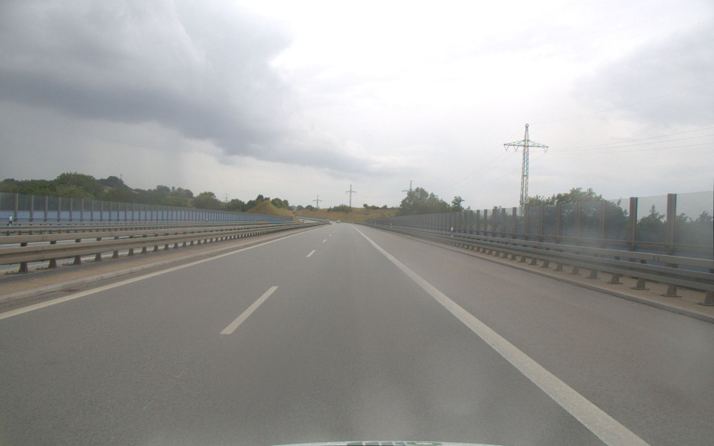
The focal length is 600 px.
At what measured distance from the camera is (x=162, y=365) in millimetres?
6375

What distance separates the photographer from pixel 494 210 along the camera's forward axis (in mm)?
32808

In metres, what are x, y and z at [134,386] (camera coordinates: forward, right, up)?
(5.51, -2.10, -1.46)

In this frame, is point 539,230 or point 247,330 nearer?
point 247,330

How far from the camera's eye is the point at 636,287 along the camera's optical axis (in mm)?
13822

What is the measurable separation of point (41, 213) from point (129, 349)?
41.7m

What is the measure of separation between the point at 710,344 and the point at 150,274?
1367 cm

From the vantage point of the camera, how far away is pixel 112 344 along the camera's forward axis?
7.50 m

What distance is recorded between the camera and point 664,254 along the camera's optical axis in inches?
511

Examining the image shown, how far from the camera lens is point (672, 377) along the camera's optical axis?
6.06 metres

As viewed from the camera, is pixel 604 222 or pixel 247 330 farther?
pixel 604 222

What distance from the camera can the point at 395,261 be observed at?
23810mm

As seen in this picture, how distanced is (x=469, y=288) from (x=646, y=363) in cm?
744

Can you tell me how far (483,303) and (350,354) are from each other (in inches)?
200

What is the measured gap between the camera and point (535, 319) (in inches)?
381

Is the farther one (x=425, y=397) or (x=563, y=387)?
(x=563, y=387)

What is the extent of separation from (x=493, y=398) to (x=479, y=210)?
32177mm

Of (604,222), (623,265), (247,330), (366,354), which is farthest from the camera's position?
(604,222)

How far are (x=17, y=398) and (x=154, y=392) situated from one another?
43.7 inches

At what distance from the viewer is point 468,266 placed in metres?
21.3

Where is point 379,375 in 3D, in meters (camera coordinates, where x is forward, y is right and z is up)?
(5.99, 0.17, -1.49)

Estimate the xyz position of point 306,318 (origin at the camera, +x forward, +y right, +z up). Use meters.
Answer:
(9.43, -0.88, -1.48)

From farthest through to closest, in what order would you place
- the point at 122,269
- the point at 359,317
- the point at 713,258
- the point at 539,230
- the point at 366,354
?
the point at 539,230
the point at 122,269
the point at 713,258
the point at 359,317
the point at 366,354
